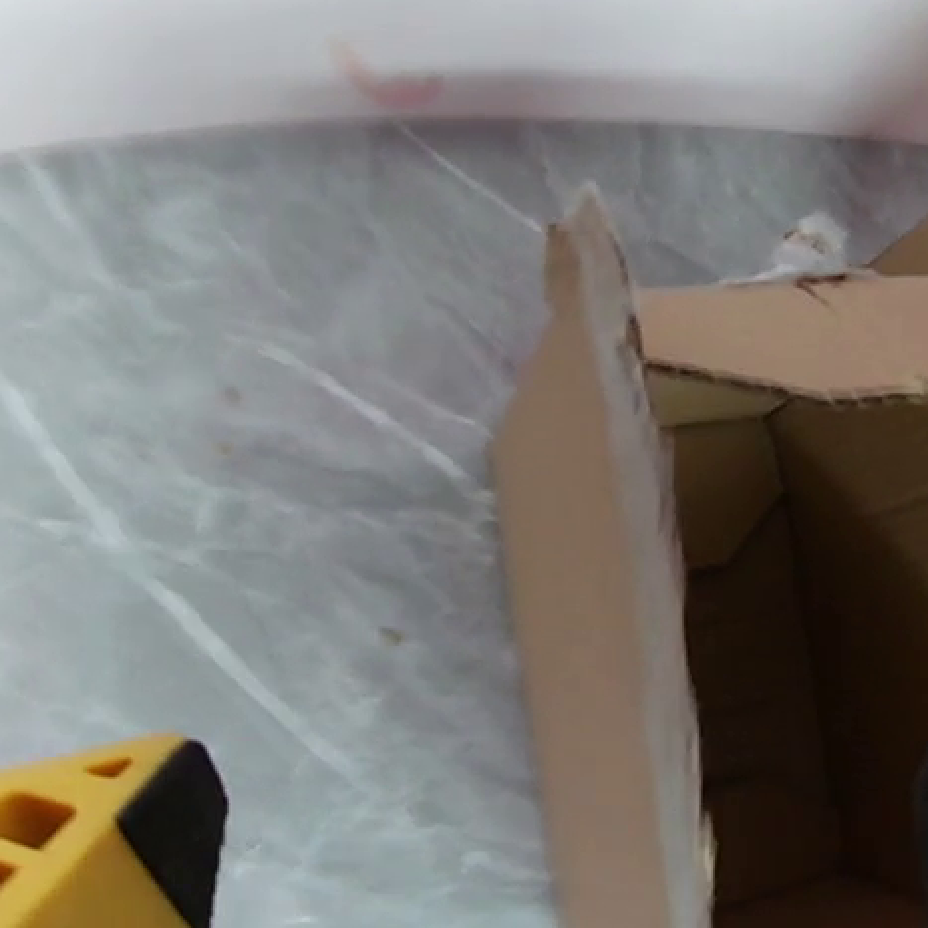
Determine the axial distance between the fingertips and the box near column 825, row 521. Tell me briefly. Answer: 21.3 cm.
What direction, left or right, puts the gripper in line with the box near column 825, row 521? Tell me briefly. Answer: Right!
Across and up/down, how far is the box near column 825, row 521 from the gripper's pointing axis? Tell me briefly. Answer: Go 10.3 cm right and 12.4 cm down.
